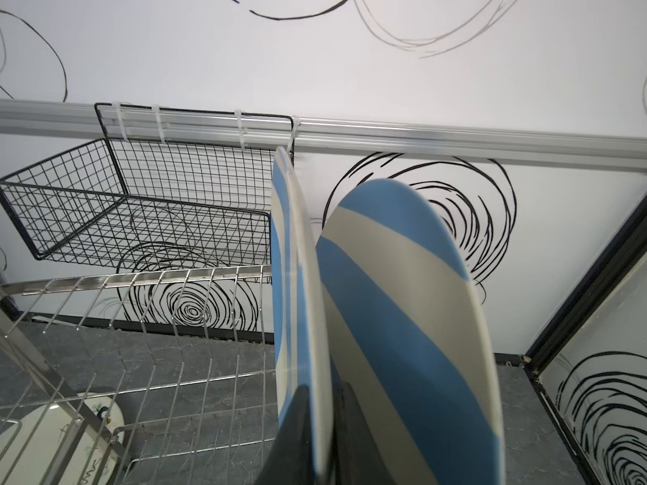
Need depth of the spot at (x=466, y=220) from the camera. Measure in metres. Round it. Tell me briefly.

The distance between the lens and the spot at (x=466, y=220) is 0.45 m.

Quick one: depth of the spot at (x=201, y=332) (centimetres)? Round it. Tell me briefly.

The range from the camera to the spot at (x=201, y=332) is 61 cm.

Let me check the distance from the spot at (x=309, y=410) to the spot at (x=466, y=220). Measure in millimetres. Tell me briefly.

The spot at (x=466, y=220) lies at a distance from the spot at (x=309, y=410) of about 448 mm.

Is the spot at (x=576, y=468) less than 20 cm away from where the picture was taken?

nope

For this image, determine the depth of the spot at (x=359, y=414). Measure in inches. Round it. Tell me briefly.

The spot at (x=359, y=414) has a depth from the camera of 3 in.

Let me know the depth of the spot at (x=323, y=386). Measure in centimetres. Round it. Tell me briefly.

The distance between the lens and the spot at (x=323, y=386) is 7 cm.

